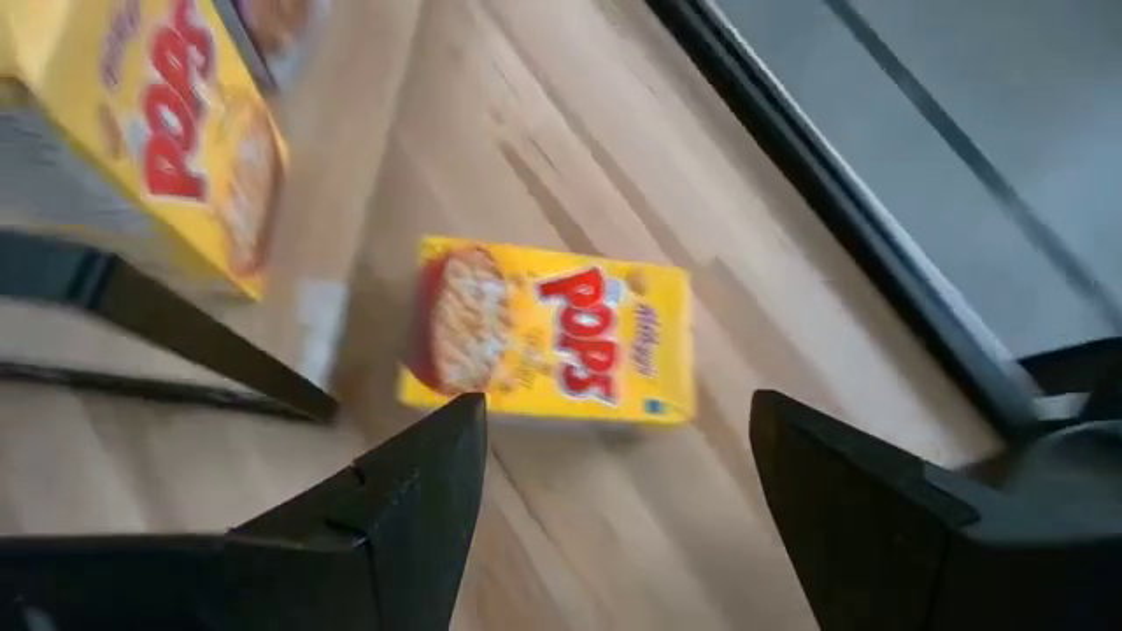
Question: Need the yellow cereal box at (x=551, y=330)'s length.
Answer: about 11.8 cm

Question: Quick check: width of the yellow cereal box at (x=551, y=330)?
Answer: about 7.0 cm

